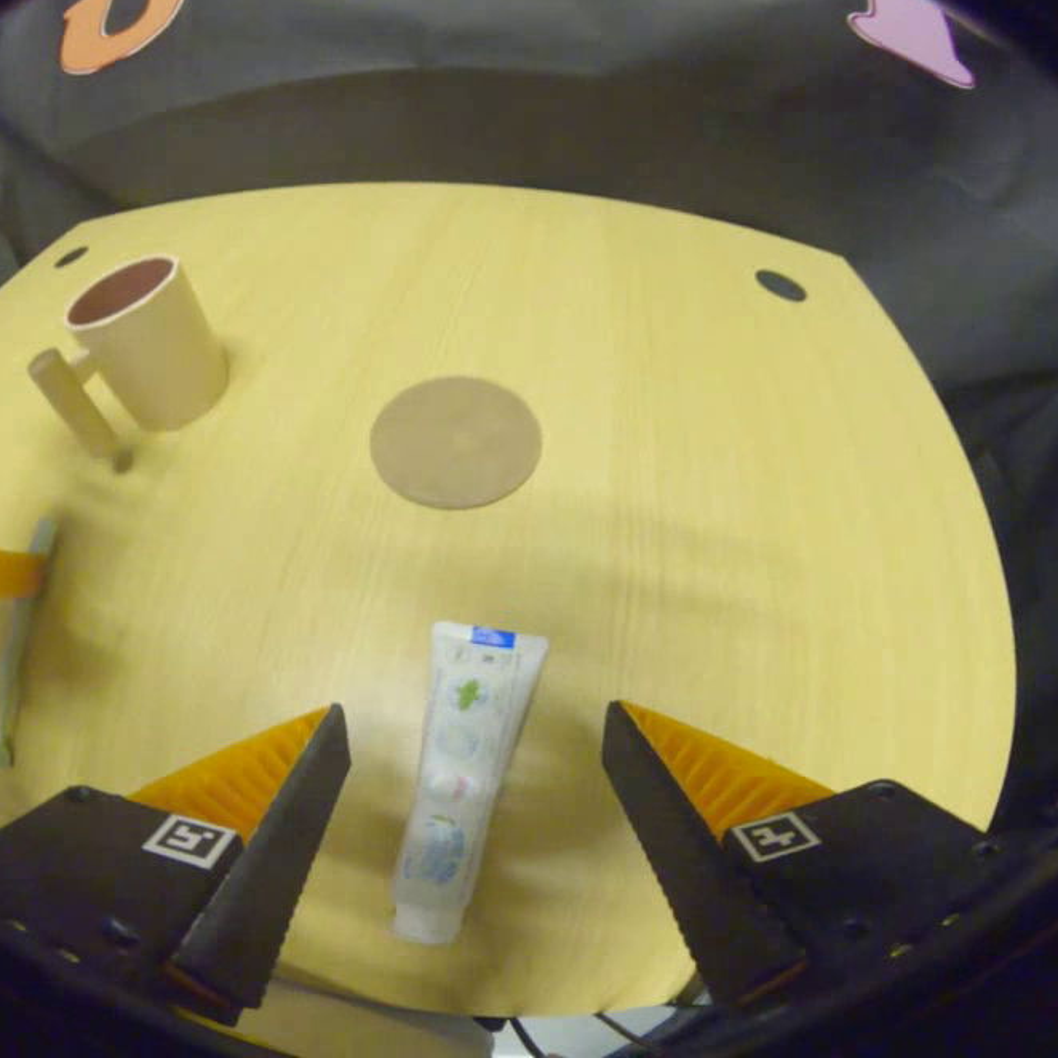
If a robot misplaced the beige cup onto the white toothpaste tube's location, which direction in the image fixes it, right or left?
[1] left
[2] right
1
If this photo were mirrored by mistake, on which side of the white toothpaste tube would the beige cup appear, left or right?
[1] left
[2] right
2
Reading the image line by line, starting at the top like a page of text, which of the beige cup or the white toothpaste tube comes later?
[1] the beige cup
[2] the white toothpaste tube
2
